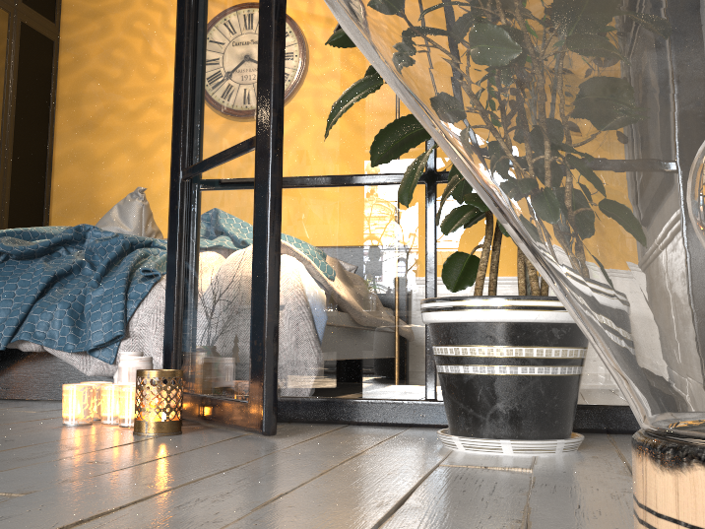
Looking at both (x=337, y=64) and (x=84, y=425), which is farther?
(x=337, y=64)

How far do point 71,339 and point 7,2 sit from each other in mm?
3025

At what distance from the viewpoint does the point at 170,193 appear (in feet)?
7.94

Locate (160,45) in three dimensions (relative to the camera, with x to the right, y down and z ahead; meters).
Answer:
(-1.21, -1.38, 5.44)

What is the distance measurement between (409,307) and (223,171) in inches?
23.0

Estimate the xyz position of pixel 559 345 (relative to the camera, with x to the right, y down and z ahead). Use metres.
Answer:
(0.39, 0.15, 1.65)

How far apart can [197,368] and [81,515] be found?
3.96ft

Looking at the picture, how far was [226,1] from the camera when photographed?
7.19ft

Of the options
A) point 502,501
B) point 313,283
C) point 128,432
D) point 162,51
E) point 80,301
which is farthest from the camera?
point 162,51

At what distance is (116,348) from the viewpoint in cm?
278

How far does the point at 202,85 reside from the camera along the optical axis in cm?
230

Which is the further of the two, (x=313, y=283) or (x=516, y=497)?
(x=313, y=283)

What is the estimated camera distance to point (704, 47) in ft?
0.71

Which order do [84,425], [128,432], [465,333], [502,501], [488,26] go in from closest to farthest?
[488,26], [502,501], [465,333], [128,432], [84,425]

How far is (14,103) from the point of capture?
16.7ft

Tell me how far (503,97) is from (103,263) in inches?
112

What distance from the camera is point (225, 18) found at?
2.19 m

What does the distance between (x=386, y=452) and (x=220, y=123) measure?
97cm

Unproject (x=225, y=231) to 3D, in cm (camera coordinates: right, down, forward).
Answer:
(-31, -8, 210)

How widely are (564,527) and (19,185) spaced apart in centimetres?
478

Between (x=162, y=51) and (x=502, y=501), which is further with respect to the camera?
(x=162, y=51)

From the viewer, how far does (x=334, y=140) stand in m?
2.33

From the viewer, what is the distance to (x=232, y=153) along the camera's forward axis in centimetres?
208
